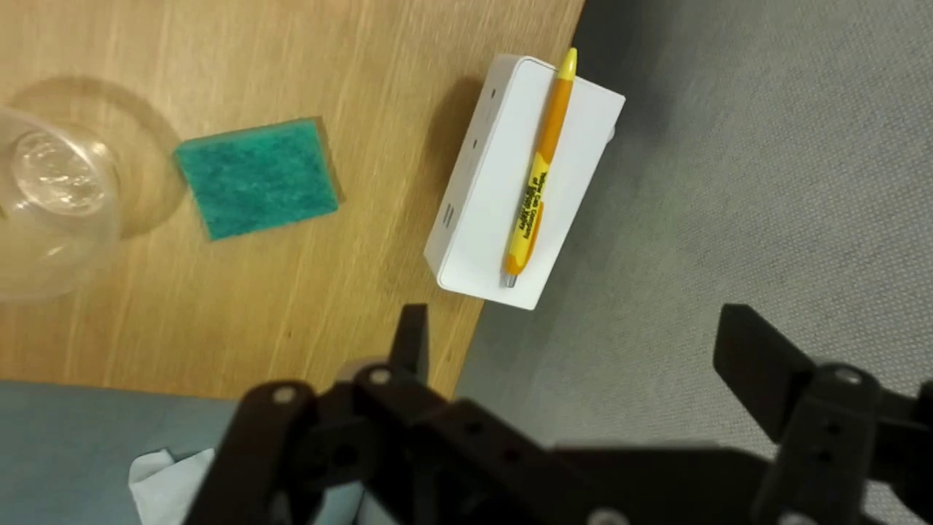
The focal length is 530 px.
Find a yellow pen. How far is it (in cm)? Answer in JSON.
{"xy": [533, 205], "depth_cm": 30.2}
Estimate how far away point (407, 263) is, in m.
0.393
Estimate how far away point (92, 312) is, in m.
0.348
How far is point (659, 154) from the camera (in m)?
0.388
